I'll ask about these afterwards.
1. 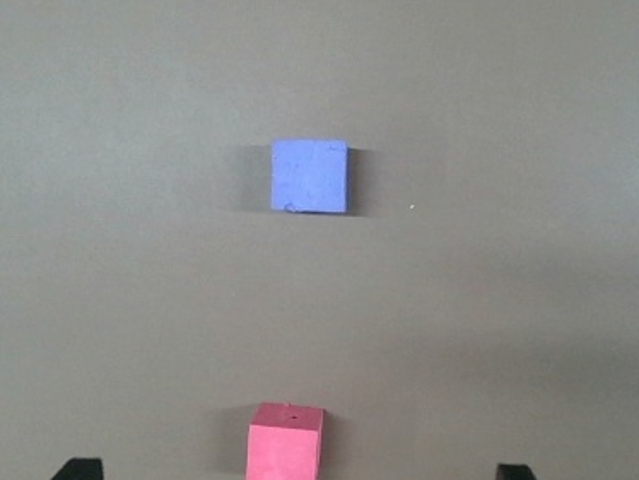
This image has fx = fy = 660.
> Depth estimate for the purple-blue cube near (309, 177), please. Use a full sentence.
The range from the camera to the purple-blue cube near (309, 177) is 54.7 cm.
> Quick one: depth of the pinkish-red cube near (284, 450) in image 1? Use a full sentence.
The pinkish-red cube near (284, 450) in image 1 is at a depth of 56.4 cm.
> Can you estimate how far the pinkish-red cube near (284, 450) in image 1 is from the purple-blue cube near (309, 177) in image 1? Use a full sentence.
The vector from the purple-blue cube near (309, 177) in image 1 to the pinkish-red cube near (284, 450) in image 1 has a length of 23.3 cm.
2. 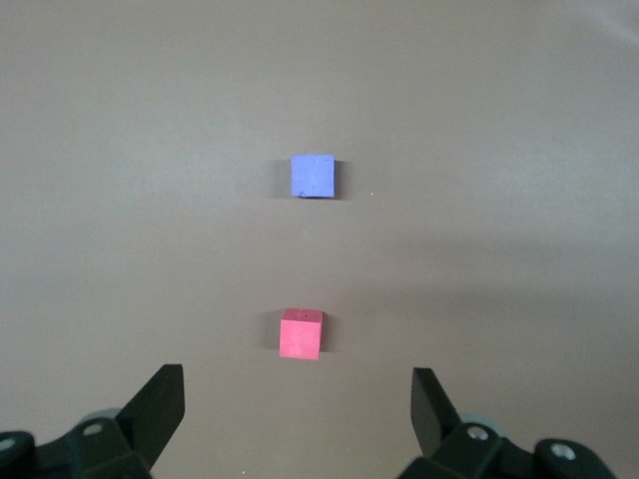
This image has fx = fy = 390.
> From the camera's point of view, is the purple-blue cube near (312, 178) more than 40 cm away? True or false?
true
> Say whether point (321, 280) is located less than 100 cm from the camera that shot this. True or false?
true
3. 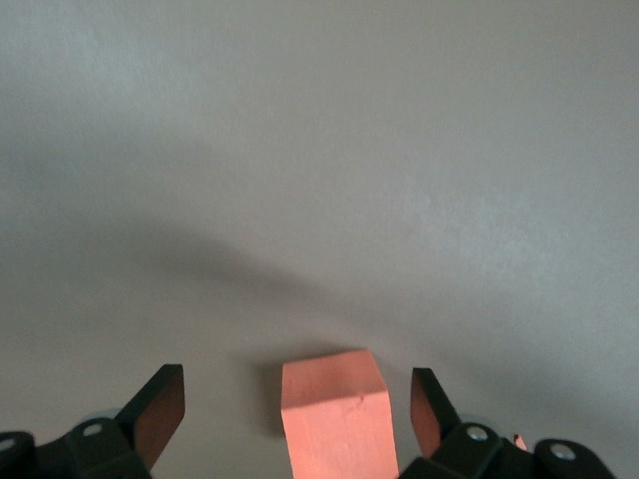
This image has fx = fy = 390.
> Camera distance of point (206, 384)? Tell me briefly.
Point (206, 384) appears at a camera distance of 26.7 cm.
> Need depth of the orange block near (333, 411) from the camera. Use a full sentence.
The estimated depth of the orange block near (333, 411) from the camera is 21.6 cm.
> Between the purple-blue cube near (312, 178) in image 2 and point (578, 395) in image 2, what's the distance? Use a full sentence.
distance from the purple-blue cube near (312, 178) in image 2 to point (578, 395) in image 2 is roughly 56.2 cm
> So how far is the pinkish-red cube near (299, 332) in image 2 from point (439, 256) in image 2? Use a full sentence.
As the crow flies, the pinkish-red cube near (299, 332) in image 2 to point (439, 256) in image 2 is 25.0 cm.
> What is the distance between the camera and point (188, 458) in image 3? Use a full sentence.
As far as I can tell, point (188, 458) in image 3 is 27.4 cm from the camera.
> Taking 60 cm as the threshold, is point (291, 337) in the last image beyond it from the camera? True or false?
false
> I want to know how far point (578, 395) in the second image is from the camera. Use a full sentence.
The camera sees point (578, 395) in the second image at a depth of 63.3 cm.
